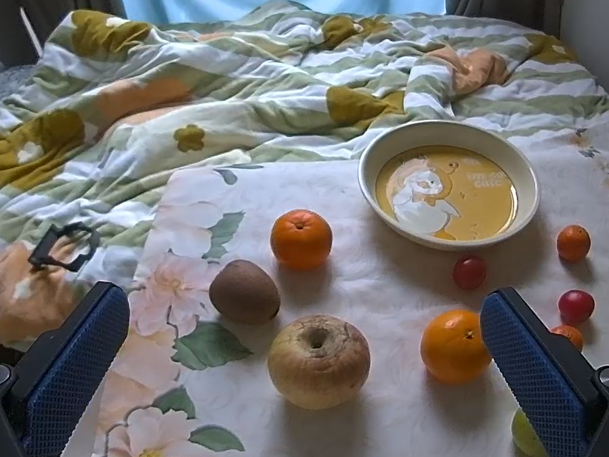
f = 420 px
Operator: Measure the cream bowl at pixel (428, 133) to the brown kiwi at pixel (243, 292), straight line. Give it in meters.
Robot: approx 0.301 meters
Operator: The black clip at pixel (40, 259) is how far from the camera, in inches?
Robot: Depth: 25.2 inches.
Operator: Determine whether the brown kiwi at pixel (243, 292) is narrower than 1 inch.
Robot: No.
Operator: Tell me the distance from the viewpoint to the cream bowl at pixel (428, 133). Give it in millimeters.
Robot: Roughly 500 millimeters.
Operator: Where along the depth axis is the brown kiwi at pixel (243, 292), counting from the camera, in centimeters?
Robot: Approximately 33.0 centimeters.
